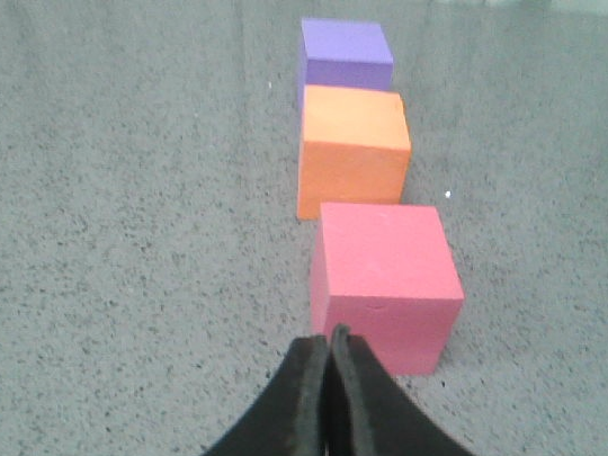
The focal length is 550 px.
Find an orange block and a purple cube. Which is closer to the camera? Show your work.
Orange block: at (355, 149), depth ~ 31.7 cm
Purple cube: at (345, 53), depth ~ 39.3 cm
Comparison: 31.7 < 39.3
Closer to the camera: orange block
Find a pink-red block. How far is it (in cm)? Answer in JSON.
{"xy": [385, 278], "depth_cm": 24.7}
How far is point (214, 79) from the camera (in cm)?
47.0
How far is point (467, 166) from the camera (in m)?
0.421
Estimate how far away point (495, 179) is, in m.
0.413
